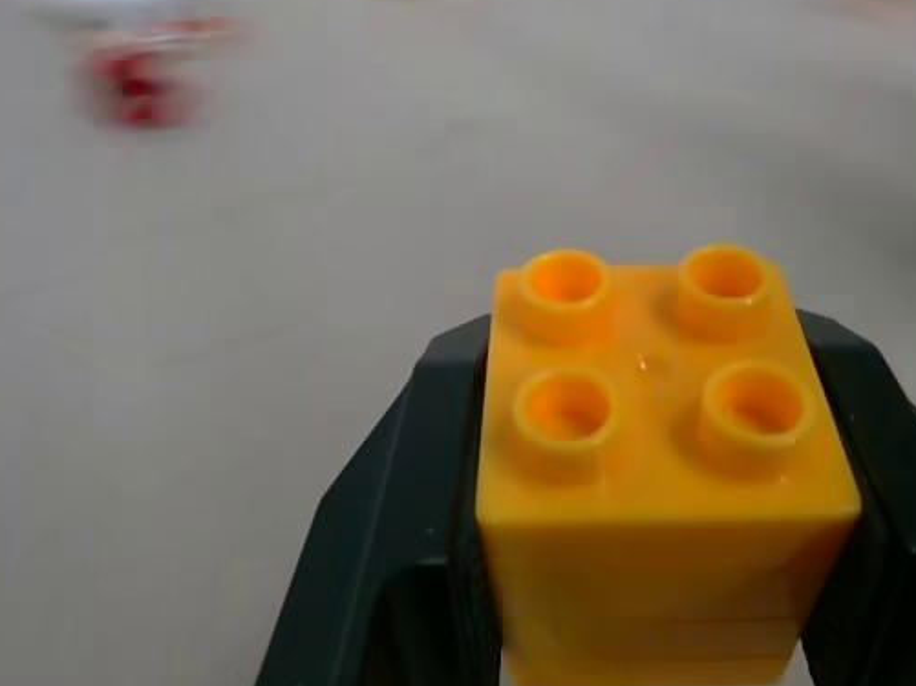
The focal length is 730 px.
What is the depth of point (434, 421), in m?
0.069
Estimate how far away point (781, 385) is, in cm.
6.4
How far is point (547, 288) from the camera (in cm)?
7.5
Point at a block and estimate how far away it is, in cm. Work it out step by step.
Position in the image: (668, 505)
Edges: (480, 472), (846, 462)
Apparent size = √((846 - 480)² + (472 - 462)²) = 366 px
Physical size ≈ 3.2 cm
Distance from the camera = focal length × physical size / apparent size = 730 × 3.2 / 366 = 6.4 cm
